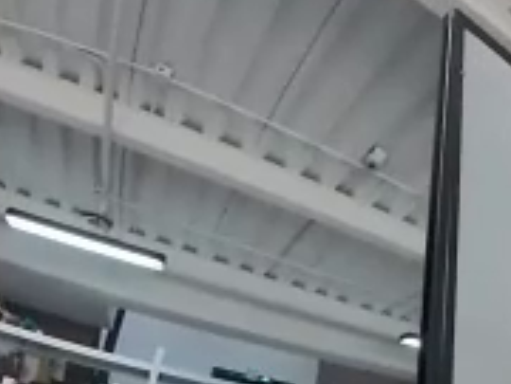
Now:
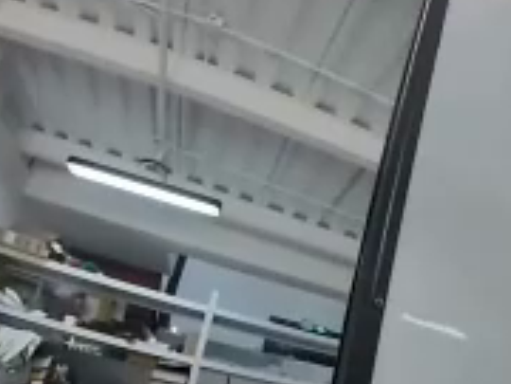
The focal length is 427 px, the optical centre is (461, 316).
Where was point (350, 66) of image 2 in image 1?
[300, 120]
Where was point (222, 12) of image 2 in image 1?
[171, 63]
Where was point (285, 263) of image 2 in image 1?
[230, 315]
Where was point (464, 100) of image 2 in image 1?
[488, 217]
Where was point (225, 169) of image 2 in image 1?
[169, 221]
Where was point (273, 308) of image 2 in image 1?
[216, 361]
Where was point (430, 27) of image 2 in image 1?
[450, 136]
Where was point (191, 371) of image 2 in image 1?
out of view
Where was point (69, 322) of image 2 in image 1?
out of view
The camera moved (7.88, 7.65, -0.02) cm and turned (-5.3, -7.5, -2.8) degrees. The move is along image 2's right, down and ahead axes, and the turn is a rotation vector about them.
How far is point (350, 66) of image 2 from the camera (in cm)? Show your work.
In image 1: (300, 120)
Lens distortion: too large to triangulate
Estimated depth ≈ 233.0 cm
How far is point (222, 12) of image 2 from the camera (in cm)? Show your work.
In image 1: (171, 63)
Lens distortion: too large to triangulate
Estimated depth ≈ 192.4 cm
